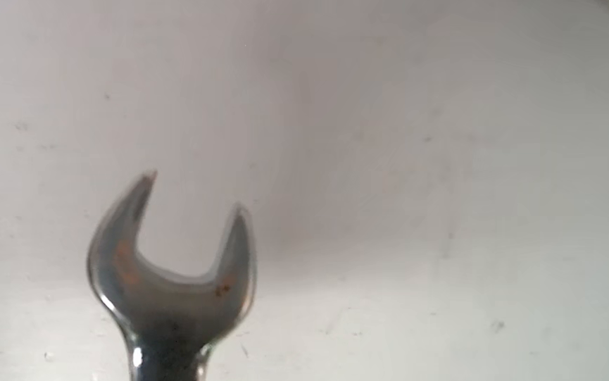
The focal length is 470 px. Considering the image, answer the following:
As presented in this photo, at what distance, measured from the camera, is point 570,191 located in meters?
0.189

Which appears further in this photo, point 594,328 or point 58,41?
point 594,328

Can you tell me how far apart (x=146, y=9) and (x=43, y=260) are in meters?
0.079

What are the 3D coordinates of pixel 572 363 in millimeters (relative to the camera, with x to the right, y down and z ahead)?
(85, 56, 188)

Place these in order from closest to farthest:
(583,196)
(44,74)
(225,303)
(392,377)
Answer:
1. (225,303)
2. (44,74)
3. (392,377)
4. (583,196)

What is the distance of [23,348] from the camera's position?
0.420 ft

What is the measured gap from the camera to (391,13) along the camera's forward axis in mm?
171

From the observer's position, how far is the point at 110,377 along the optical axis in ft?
0.451

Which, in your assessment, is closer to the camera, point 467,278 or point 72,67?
point 72,67

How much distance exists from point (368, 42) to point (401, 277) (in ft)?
0.232

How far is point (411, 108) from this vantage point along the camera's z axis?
0.172 metres

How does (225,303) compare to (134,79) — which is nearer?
(225,303)

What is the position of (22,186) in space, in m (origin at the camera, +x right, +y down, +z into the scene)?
(-0.086, -0.002, 0.130)

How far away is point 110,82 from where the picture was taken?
141 mm

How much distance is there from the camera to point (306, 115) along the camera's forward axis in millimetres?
161

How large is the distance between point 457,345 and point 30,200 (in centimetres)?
14.6

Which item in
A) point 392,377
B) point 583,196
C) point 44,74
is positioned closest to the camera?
point 44,74

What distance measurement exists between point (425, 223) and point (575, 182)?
50 mm

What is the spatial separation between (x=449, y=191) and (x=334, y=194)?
0.037 metres

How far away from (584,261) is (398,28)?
94mm

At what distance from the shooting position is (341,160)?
0.164m

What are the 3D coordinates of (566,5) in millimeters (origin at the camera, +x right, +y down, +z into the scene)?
(76, -52, 190)

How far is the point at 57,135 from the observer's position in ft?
0.441
